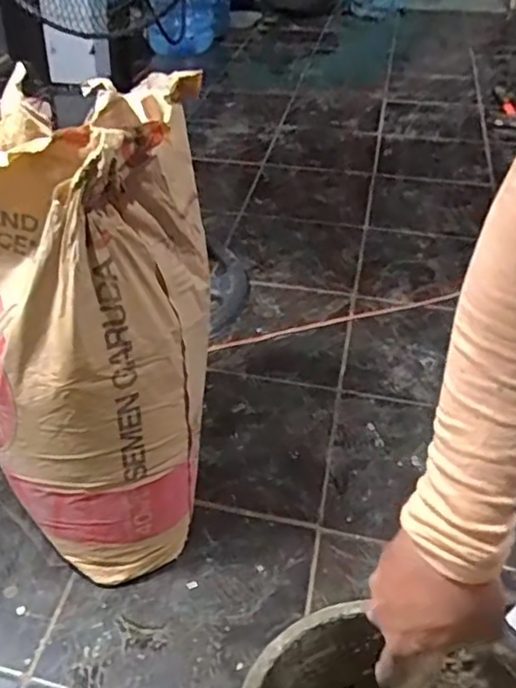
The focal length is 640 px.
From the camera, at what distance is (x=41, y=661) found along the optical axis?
2.255ft

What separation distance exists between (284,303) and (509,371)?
96.5 centimetres

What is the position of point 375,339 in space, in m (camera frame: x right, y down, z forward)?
(0.213, -0.002, 1.239)

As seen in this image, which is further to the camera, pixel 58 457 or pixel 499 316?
pixel 58 457

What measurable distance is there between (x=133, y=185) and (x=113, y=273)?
9.9cm

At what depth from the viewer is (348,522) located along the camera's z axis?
897 millimetres

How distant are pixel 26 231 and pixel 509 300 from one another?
485 millimetres

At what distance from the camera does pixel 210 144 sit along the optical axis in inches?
77.07

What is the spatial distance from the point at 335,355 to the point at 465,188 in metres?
0.824

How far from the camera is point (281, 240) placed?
60.22 inches

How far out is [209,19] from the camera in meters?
2.644

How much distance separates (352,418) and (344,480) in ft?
0.444

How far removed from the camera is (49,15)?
3.208 feet

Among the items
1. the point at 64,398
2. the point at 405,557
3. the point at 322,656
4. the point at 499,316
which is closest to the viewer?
the point at 499,316

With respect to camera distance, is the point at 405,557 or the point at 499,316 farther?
the point at 405,557

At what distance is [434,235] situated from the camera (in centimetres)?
158.8

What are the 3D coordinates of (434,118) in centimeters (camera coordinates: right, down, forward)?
(54.0, -69.8, 220.7)

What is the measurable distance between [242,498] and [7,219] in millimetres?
505

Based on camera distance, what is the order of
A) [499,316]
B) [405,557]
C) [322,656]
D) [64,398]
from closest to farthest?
[499,316], [405,557], [322,656], [64,398]

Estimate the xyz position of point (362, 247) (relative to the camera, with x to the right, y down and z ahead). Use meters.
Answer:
(0.226, -0.209, 1.516)

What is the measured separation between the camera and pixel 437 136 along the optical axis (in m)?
2.101

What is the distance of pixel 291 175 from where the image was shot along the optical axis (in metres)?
1.823

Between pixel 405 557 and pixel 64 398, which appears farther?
pixel 64 398
